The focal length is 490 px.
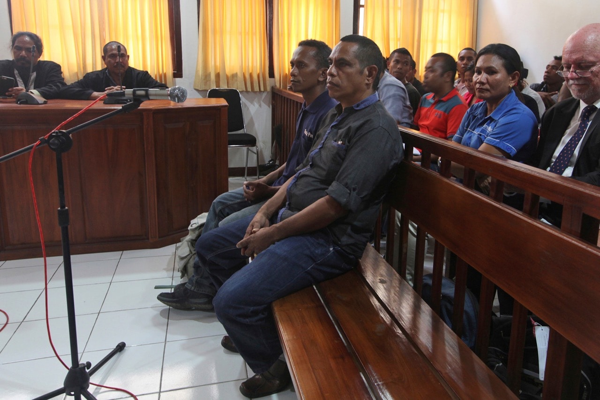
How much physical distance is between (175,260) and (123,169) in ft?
2.16

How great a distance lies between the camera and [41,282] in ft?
9.12

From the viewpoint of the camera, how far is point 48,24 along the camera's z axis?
4.87 meters

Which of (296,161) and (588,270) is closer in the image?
(588,270)

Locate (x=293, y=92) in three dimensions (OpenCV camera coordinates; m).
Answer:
(-0.06, -0.99, 4.56)

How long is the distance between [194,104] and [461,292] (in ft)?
7.82

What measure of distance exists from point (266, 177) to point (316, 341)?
53.9 inches

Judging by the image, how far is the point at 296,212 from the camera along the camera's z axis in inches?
73.7

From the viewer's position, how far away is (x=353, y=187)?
164 centimetres

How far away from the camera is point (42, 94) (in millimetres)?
3652

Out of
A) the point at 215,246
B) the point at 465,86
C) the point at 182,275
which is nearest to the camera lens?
the point at 215,246

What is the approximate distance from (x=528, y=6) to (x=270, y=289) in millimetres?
5172

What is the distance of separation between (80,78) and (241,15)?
71.7 inches

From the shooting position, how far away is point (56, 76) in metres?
4.06

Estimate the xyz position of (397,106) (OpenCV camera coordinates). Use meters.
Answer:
(0.62, -0.60, 3.14)

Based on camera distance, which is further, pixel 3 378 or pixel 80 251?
pixel 80 251

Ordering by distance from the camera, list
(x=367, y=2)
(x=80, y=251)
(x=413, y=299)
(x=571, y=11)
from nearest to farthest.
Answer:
1. (x=413, y=299)
2. (x=80, y=251)
3. (x=571, y=11)
4. (x=367, y=2)

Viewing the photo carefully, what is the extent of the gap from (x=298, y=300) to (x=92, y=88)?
138 inches

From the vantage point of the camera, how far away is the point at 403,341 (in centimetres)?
140

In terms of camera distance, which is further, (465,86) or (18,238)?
(465,86)

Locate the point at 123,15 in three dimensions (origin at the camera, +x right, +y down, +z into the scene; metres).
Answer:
(-1.81, -1.90, 5.05)

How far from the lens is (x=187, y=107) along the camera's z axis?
3.23 metres

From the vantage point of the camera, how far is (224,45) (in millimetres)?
5445
